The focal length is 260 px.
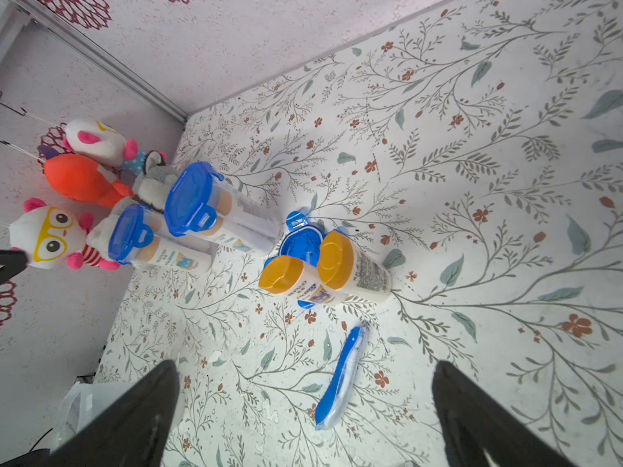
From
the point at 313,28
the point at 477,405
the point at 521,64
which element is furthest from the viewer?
the point at 313,28

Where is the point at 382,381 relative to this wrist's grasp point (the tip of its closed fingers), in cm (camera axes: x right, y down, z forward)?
(7.4, 9.3, 17.6)

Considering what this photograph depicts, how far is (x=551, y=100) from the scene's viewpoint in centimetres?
26.2

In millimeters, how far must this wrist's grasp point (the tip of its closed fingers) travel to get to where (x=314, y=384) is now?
245

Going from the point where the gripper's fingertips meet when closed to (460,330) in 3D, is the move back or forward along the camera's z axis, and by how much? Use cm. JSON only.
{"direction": "forward", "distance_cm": 15.2}

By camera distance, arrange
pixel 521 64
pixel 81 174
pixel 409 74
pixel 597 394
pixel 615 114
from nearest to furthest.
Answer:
pixel 597 394 → pixel 615 114 → pixel 521 64 → pixel 409 74 → pixel 81 174

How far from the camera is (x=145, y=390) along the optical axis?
0.256 ft

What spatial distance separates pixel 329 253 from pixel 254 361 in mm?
240

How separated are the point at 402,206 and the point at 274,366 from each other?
25.3cm

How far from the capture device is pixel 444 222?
28.4 cm

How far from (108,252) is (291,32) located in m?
0.491

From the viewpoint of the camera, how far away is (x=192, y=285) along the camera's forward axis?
1.664 ft

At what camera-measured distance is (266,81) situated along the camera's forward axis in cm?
59.9

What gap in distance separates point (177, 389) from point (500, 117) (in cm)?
35.8

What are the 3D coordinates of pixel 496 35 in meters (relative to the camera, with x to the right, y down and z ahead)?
(0.222, -0.222, 0.314)

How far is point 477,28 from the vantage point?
1.084ft

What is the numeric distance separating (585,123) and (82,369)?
3.443 ft

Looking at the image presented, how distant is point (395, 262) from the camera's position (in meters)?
0.300

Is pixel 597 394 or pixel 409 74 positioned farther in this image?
pixel 409 74

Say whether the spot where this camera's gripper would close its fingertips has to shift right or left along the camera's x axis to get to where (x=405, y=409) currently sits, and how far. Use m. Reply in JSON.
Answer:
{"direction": "right", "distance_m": 0.091}

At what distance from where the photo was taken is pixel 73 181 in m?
0.566

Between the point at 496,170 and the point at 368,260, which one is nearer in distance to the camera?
the point at 368,260

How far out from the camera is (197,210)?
0.958ft

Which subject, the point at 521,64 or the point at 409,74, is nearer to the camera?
the point at 521,64

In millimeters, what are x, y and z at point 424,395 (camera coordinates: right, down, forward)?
(105, 141, 249)

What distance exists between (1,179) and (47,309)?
0.950 feet

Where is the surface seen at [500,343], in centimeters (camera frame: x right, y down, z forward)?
(16.2, 8.8, 23.0)
